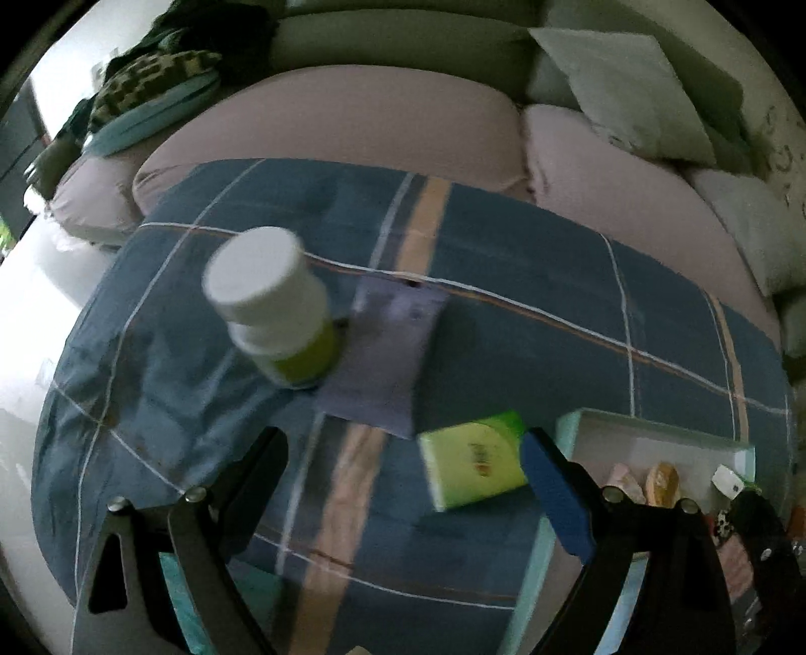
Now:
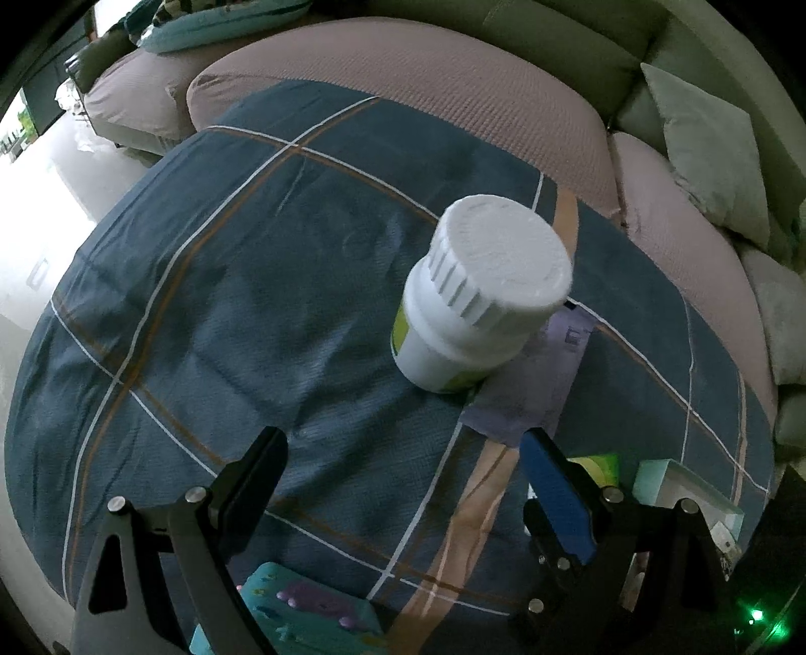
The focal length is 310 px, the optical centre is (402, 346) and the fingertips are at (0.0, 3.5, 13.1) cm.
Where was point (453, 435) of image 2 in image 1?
[315, 422]
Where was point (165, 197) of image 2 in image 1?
[114, 291]
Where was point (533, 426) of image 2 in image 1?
[383, 402]
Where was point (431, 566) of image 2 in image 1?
[317, 541]
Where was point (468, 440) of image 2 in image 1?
[331, 425]
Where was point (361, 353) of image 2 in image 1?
[243, 372]
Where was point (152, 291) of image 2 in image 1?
[113, 359]
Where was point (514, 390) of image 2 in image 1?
[353, 373]
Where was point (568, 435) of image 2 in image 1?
[436, 405]
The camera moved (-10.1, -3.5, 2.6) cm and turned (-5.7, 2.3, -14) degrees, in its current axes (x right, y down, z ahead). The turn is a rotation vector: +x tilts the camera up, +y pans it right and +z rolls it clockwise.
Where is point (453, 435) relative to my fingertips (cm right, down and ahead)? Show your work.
Match in image 1: (315, 422)
Lens distortion: small
Without the rotation = (315, 422) rotated by (5.7, -2.3, 14) degrees = (291, 366)
Shift in x = 291 − 453 = -162 px
Pixels from centre = 291 − 402 = -111 px
Depth = (focal length × move right − pixels from centre × move ahead) / shift = (310 × (-10.1) − (-111) × 2.6) / (-162) = (-3131 − (-288.6)) / (-162) = -2842.4 / (-162) = 17.5 cm
Right of the camera ≈ 3.0 cm
Down from the camera ≈ 5.2 cm
Offset = (right, down, depth) − fingertips = (3.0, 5.2, 17.5) − (0.0, 3.5, 13.1) = (3.0, 1.7, 4.4) cm
Is that point where the fingertips would close? no
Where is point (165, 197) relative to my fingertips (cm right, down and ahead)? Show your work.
Match in image 1: (114, 291)
Lens distortion: too large to triangulate
Estimated depth ≈ 16.2 cm
Right of the camera ≈ -17.8 cm
Down from the camera ≈ -11.2 cm
Offset = (right, down, depth) − fingertips = (-17.8, -11.2, 16.2) − (0.0, 3.5, 13.1) = (-17.8, -14.7, 3.1) cm
Is that point where the fingertips would close? no
